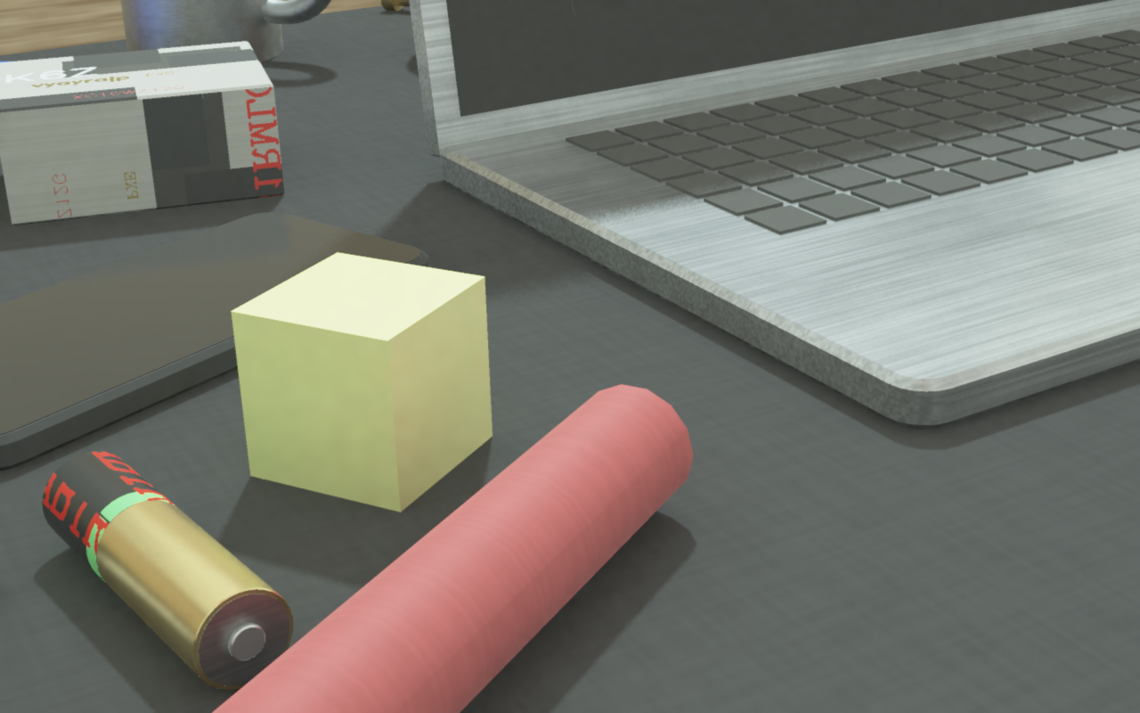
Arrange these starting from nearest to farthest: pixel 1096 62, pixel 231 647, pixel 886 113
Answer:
1. pixel 231 647
2. pixel 886 113
3. pixel 1096 62

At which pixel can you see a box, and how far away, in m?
(137, 132), 0.489 m

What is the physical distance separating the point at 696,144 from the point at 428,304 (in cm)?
20.4

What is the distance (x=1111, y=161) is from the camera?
482mm

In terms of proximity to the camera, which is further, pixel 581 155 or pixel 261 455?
pixel 581 155

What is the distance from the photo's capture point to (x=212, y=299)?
0.407m

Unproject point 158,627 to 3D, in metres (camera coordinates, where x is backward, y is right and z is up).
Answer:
(-0.268, -0.069, -0.045)

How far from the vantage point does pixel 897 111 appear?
0.535 metres

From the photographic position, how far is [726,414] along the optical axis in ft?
1.170

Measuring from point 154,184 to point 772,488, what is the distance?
25.4 centimetres

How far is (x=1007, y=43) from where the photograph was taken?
627 millimetres

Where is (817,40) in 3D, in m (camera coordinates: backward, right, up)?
(-0.581, 0.090, 0.114)

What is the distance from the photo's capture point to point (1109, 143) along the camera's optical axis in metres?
0.496

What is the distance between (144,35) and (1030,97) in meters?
0.358

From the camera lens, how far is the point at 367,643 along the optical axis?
0.233 meters

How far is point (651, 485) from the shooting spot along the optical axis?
295 millimetres

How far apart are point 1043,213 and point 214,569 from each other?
0.267 metres

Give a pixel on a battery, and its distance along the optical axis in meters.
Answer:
[168, 569], 0.269 meters

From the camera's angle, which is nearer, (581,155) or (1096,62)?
(581,155)
